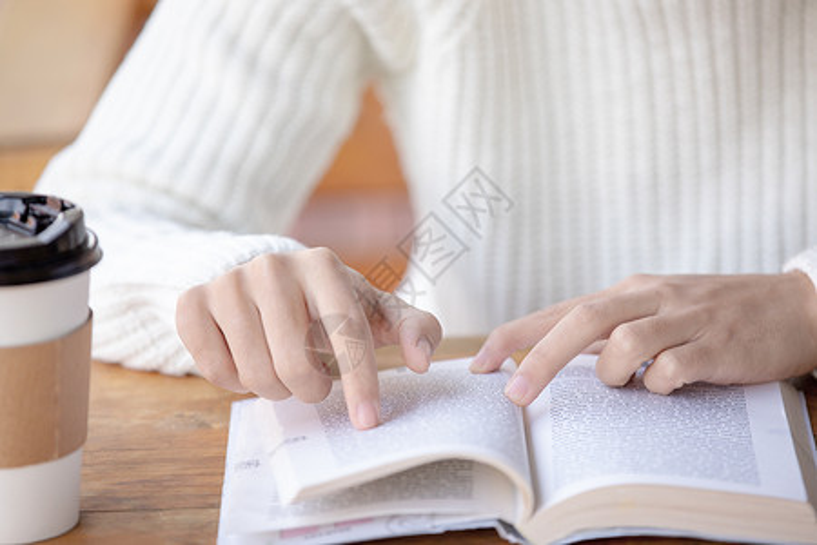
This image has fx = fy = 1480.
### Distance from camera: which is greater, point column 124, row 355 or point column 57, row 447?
point column 124, row 355

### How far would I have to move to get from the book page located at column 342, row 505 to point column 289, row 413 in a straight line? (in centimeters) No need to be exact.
8

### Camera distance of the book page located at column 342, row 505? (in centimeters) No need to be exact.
69

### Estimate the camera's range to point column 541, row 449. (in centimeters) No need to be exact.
73

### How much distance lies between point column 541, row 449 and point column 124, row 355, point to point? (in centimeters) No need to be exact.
31

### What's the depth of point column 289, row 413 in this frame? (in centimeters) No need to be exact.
76

